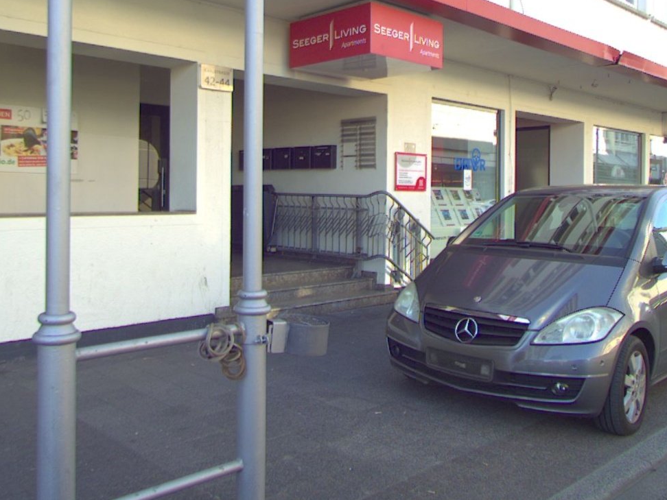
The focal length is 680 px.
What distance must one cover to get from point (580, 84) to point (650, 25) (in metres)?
3.99

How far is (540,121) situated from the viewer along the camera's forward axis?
45.9 ft

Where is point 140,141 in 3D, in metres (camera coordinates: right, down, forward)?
(-2.53, -1.35, 8.68)

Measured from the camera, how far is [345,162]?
31.5 feet

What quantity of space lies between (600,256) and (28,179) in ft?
19.9

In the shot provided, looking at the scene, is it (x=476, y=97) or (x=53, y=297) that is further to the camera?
(x=476, y=97)

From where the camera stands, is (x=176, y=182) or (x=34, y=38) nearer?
(x=34, y=38)

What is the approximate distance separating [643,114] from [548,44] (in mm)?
7129

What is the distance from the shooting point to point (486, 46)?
9327 mm

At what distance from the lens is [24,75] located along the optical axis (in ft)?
24.5

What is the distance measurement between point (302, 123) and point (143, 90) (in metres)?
2.57

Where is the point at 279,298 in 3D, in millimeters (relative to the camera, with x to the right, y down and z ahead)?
(-641, 546, 8046)

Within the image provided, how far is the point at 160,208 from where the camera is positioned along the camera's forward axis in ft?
22.0

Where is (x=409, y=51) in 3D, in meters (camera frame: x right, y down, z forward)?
(0.79, -1.98, 7.03)

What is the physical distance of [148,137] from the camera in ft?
28.6

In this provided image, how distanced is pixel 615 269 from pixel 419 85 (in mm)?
5343

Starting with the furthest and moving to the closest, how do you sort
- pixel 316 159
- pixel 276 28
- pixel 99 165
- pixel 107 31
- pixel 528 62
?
pixel 528 62
pixel 316 159
pixel 99 165
pixel 107 31
pixel 276 28

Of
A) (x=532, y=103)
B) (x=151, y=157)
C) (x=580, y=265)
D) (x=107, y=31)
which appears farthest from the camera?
(x=532, y=103)

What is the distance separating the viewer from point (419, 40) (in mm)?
7180

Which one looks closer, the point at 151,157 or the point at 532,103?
the point at 151,157

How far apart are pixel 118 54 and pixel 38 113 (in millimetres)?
1711

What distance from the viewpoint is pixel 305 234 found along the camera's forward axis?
10234 millimetres

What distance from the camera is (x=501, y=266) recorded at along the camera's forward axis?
496cm
